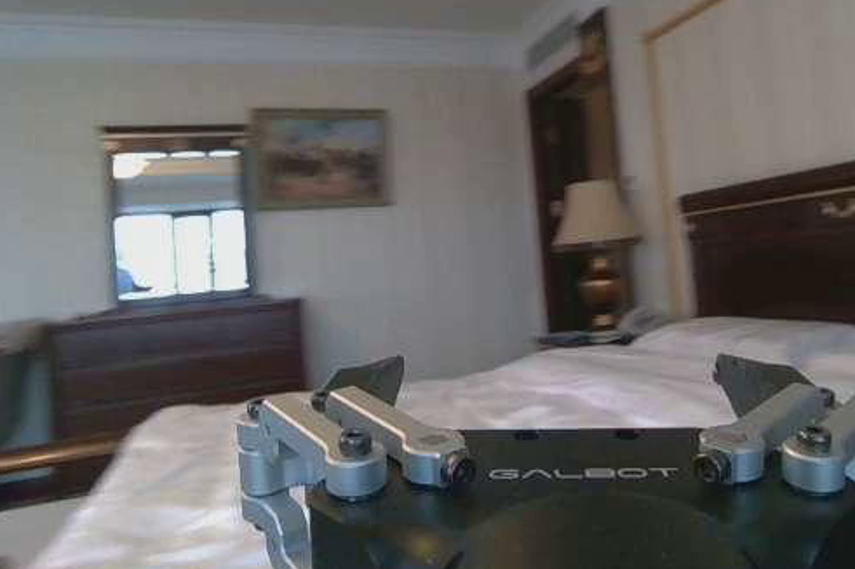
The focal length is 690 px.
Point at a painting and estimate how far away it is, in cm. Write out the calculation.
Pixel: (319, 159)
Opposite edges: (255, 159), (387, 159)
Size in the image = 387 - 255 = 132 px
True size ≈ 76.8 cm
Depth = focal length × true size / size in the image = 690 × 76.8 / 132 = 401.5 cm
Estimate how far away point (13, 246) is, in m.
3.488
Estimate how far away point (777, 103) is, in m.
2.511
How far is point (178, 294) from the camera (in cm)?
374.8
